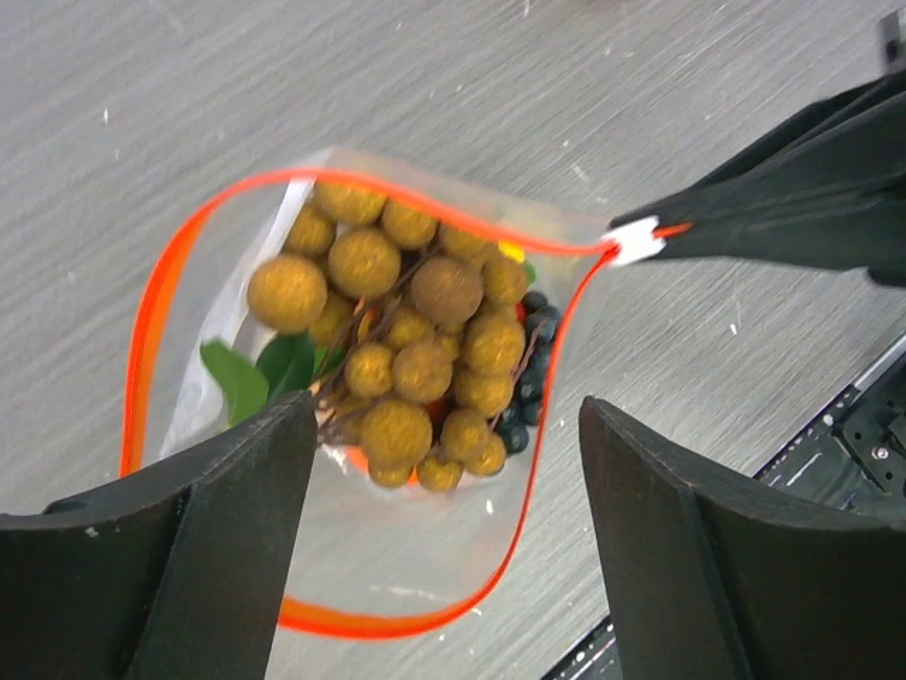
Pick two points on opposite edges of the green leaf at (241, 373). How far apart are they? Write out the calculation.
Real size ≈ 1.4 cm
Opposite edges: (218, 384), (255, 368)
Apparent size = √((255 − 218)² + (384 − 368)²) = 40 px
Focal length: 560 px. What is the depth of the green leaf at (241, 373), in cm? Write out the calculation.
Depth = focal length × real size ÷ apparent size = 560 × 1.4 ÷ 40 = 19.6 cm
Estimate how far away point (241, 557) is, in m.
0.097
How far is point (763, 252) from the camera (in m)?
0.141
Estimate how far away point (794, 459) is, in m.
0.430
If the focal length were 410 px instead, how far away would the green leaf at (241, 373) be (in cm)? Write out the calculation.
Depth = focal length × real size ÷ apparent size = 410 × 1.4 ÷ 40 = 14.3 cm
